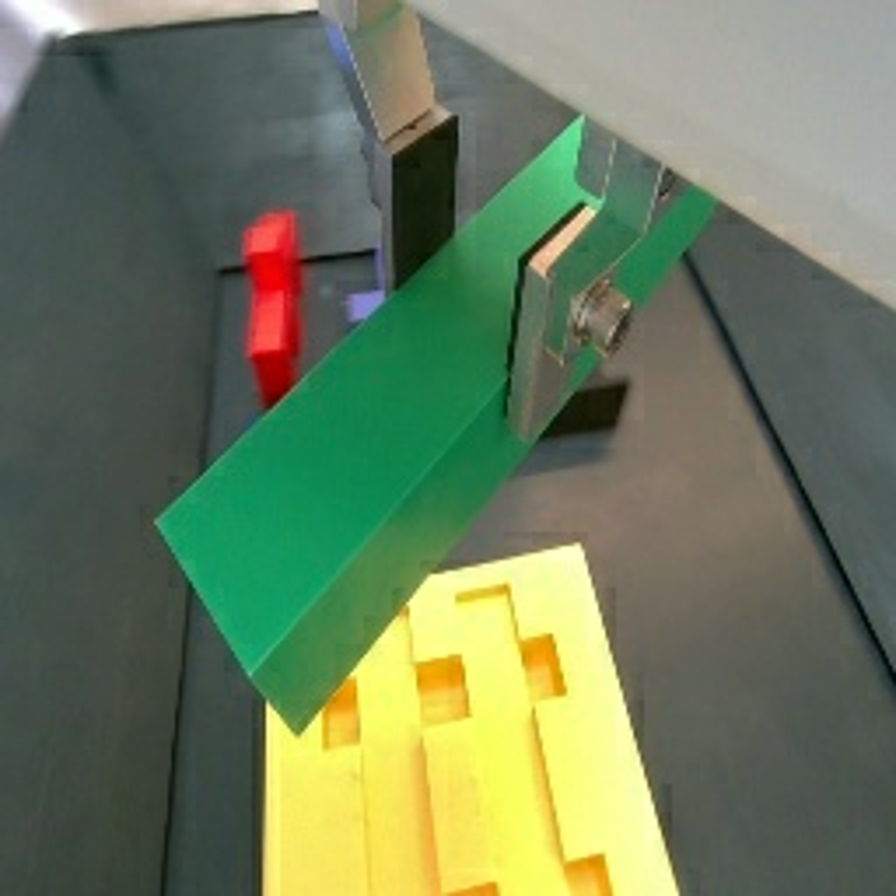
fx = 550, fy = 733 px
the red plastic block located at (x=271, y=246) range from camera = 0.495 m
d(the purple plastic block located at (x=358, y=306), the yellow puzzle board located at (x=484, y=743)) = 0.347 m
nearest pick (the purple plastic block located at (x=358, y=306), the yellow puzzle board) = the yellow puzzle board
